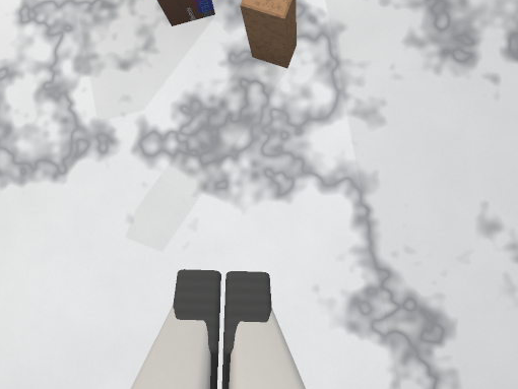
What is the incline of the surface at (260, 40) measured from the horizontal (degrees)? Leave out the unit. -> 90
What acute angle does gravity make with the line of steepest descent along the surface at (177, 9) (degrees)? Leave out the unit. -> 0
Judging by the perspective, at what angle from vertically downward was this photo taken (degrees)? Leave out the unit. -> 8
